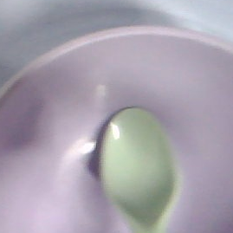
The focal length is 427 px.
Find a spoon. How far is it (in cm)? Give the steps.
Pixel: (139, 168)
Edge pixels: (107, 194), (178, 172)
Apparent size = √((178 − 107)² + (194 − 172)²) = 74 px
Physical size ≈ 3.4 cm
Distance from the camera = focal length × physical size ÷ apparent size = 427 × 3.4 ÷ 74 = 19.6 cm
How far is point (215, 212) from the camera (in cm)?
18.9
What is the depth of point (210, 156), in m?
0.187
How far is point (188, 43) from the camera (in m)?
0.150
